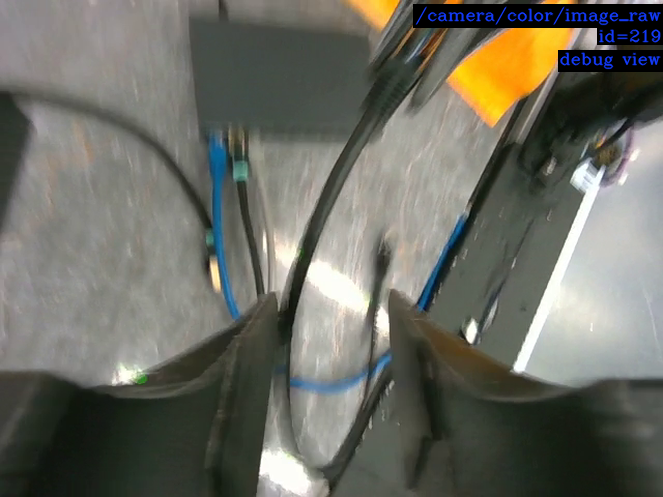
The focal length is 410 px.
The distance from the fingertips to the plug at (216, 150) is twenty-one centimetres.
